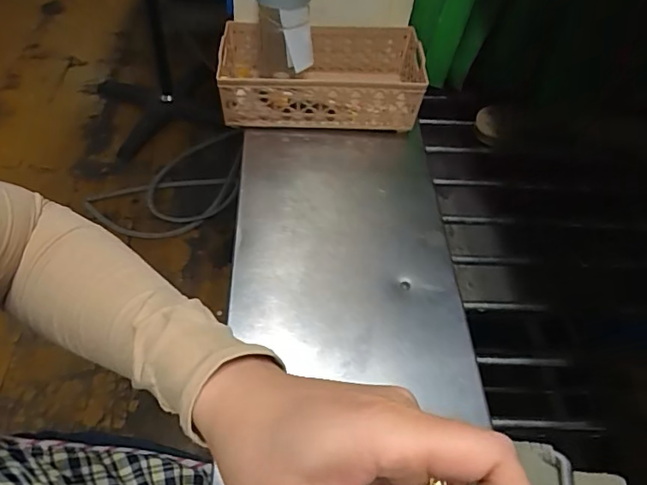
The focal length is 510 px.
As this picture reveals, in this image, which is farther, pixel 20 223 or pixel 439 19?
pixel 439 19

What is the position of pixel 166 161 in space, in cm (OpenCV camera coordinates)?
(-55.5, -28.7, 176.5)

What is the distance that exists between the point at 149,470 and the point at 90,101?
178.5 cm

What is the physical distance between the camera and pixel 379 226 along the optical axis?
582 mm

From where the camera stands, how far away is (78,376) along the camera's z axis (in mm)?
1255

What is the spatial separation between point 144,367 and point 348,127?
0.495 meters

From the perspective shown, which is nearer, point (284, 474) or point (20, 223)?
point (284, 474)

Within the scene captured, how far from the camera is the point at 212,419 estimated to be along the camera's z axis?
0.691 feet

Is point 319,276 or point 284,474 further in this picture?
point 319,276

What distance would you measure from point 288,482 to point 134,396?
1228 mm

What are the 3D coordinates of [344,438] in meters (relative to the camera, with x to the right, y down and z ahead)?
(0.007, 0.068, 0.179)

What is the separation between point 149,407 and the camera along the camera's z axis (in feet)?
4.213

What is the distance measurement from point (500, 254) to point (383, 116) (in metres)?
0.234

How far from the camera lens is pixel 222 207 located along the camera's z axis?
1590 millimetres

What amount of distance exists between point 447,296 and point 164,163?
57.10 inches

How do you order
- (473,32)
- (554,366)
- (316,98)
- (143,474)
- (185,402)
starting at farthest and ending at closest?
(473,32) → (316,98) → (554,366) → (143,474) → (185,402)

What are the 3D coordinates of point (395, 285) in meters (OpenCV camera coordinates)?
(0.075, 0.045, 0.539)

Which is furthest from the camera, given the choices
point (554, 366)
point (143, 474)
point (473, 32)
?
point (473, 32)

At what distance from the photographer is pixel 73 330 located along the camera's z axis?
284 mm

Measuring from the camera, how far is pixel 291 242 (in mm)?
553

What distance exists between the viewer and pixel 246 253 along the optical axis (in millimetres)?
549

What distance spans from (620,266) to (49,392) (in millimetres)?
1247

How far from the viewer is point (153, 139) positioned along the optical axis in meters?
1.773
